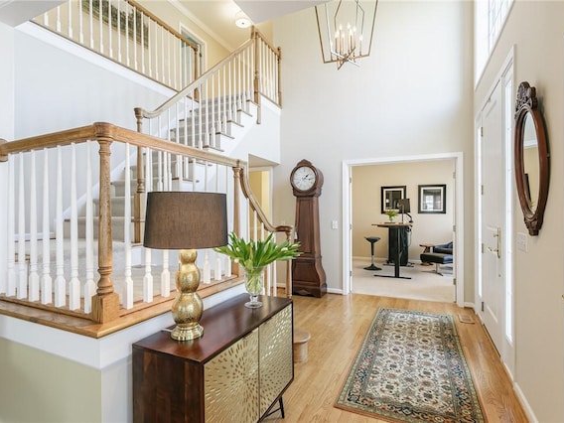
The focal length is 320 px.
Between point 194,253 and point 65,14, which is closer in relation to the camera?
point 194,253

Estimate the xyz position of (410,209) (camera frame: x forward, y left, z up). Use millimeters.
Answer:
(7341, -2998, 57)

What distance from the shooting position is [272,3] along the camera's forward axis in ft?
6.56

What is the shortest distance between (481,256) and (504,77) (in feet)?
6.53

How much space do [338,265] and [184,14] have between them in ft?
17.2

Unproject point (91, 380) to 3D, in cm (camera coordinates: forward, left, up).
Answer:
(140, 84, -75)

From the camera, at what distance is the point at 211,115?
157 inches

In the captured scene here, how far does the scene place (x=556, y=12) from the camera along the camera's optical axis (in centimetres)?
158

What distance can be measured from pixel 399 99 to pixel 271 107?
6.24 ft

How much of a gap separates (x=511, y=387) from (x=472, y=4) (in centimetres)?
441

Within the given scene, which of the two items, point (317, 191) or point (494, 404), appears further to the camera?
point (317, 191)

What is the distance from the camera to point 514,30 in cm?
224

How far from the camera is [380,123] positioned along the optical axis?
4.62 m

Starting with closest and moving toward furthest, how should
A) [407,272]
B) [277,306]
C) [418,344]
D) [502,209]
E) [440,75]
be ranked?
1. [277,306]
2. [502,209]
3. [418,344]
4. [440,75]
5. [407,272]

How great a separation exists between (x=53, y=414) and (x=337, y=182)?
4140 millimetres

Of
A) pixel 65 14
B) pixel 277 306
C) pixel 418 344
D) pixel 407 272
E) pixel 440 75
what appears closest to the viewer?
pixel 277 306

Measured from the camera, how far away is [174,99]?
10.5 ft

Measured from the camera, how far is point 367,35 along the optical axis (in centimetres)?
473

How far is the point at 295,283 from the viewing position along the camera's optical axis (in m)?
4.82

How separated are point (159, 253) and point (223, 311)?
140cm

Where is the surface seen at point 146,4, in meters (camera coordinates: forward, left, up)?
(4.92, 2.10, 3.21)

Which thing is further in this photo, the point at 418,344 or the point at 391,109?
the point at 391,109

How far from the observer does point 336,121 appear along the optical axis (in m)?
4.89
